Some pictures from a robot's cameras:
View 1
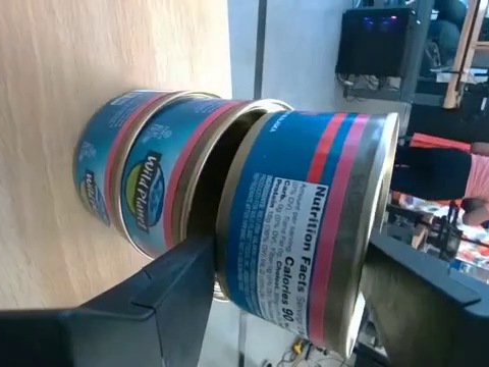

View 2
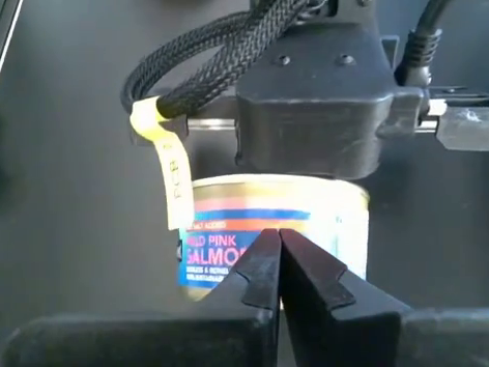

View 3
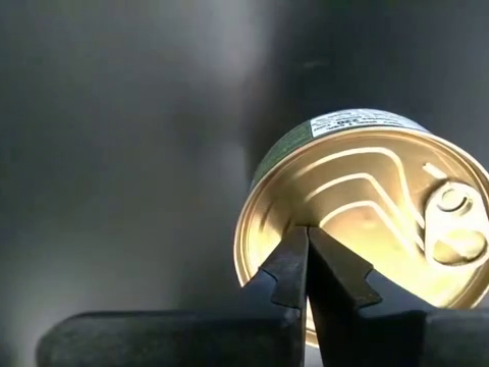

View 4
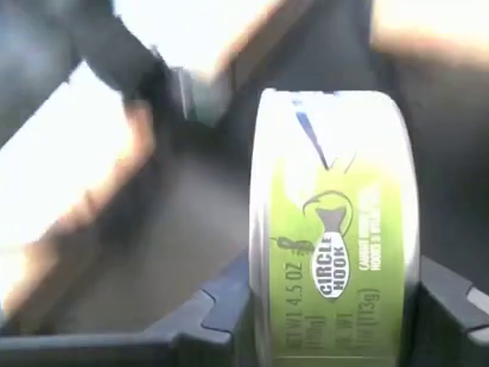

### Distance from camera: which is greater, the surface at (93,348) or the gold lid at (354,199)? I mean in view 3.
gold lid at (354,199)

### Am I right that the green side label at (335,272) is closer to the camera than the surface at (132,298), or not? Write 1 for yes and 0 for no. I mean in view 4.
1

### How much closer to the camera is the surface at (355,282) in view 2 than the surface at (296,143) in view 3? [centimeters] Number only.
3.1

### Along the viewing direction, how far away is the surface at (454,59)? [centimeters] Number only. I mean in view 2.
24.8

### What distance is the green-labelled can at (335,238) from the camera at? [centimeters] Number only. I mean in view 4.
7.2

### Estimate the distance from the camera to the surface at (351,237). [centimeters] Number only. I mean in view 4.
7.1

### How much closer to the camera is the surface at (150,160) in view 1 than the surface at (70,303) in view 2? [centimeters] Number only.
10.1

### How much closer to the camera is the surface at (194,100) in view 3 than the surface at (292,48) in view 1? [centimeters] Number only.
186.9

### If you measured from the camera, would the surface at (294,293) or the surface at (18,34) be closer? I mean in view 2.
surface at (294,293)

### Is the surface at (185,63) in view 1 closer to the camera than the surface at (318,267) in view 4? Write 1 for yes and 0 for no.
0

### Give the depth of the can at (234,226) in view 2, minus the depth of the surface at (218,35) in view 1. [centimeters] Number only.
-9.2

